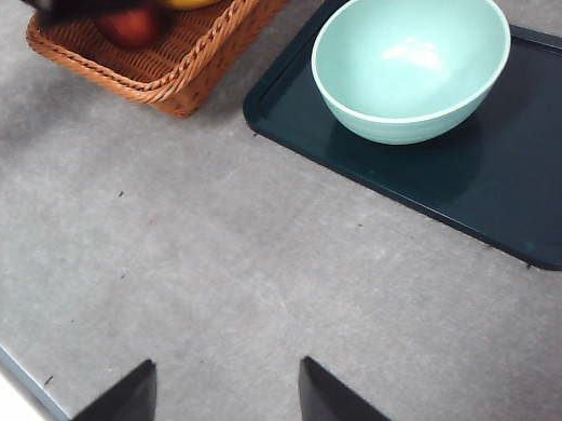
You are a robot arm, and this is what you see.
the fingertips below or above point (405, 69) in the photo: below
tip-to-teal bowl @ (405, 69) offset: right 5.3 in / up 2.8 in / forward 11.5 in
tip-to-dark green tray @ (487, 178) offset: right 6.8 in / up 0.2 in / forward 8.5 in
